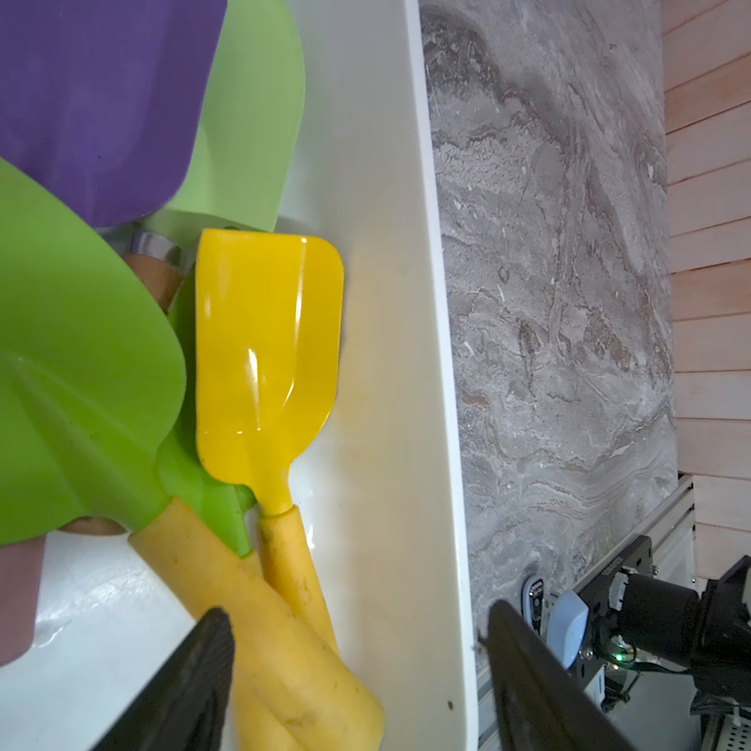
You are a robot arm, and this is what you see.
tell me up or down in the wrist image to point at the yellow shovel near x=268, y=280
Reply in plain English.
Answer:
Head up to aim at the yellow shovel near x=268, y=280.
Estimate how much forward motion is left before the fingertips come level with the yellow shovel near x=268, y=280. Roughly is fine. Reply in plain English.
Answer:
About 86 mm, forward only.
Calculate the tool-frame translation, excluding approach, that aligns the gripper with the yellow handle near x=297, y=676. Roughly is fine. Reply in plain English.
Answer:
Needs 16 mm to the left and 21 mm down to point at the yellow handle near x=297, y=676.
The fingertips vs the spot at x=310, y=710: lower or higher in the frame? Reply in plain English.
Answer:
The fingertips are higher in the frame.
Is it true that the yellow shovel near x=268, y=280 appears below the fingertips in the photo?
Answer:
No.
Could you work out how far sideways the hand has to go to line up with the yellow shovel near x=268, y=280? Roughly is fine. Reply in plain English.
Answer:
Around 33 mm to the left.
